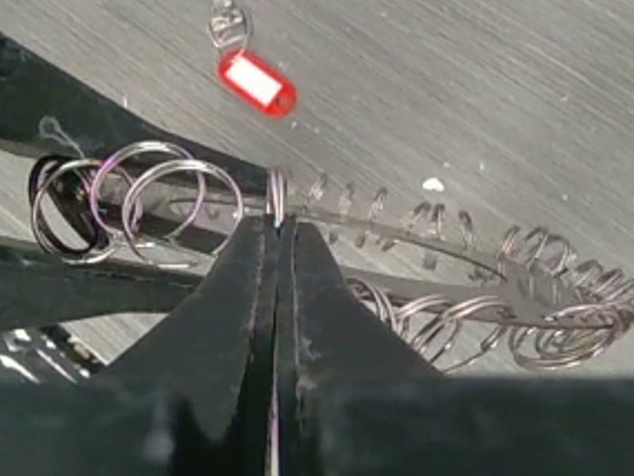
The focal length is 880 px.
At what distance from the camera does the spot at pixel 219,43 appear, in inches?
Approximately 19.2in.
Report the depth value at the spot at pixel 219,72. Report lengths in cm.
Maybe 48.7cm.
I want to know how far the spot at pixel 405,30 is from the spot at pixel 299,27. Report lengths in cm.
They're about 6.0cm apart.
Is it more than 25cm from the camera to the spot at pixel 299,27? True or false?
true
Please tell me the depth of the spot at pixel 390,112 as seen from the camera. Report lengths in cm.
Its depth is about 47.2cm.
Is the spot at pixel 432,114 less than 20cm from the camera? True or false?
false
